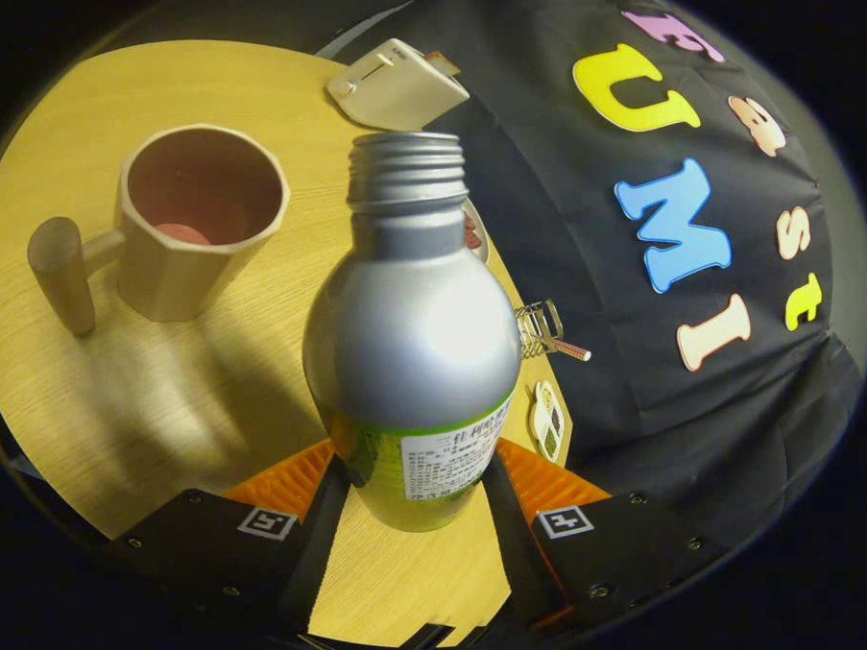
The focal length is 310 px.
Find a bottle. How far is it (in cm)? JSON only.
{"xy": [410, 344], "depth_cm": 7.0}
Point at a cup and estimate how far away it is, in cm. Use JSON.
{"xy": [202, 202], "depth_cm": 16.2}
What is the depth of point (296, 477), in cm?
10.0
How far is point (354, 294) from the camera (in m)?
0.074
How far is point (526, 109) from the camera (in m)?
0.632
